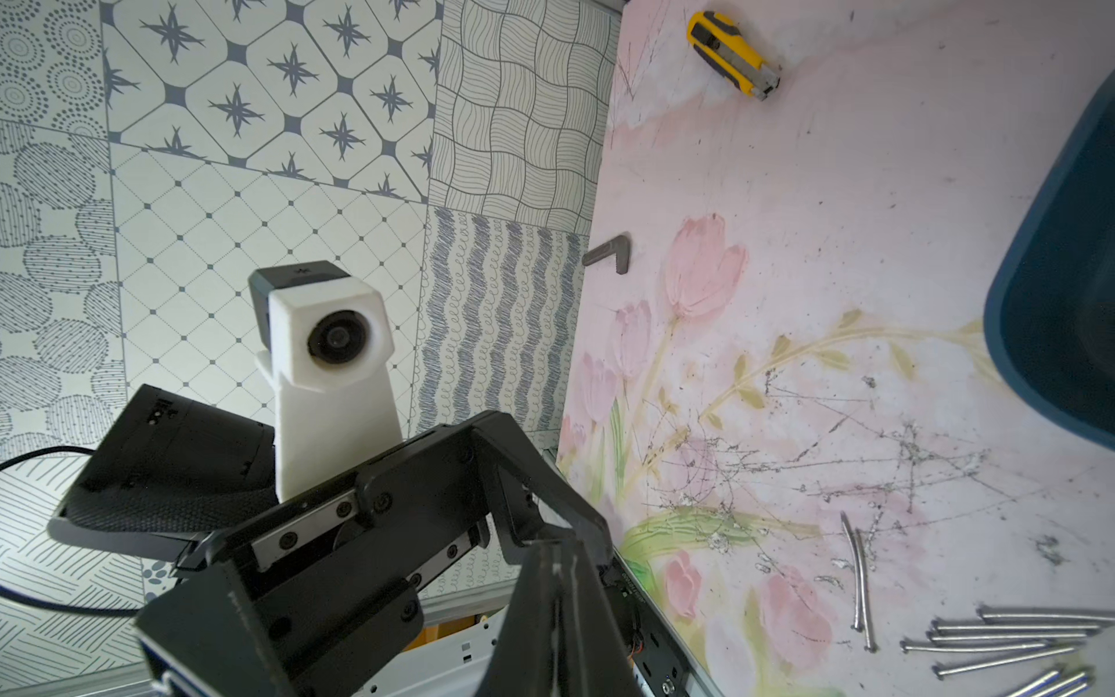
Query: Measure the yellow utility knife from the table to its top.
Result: It stands 21 mm high.
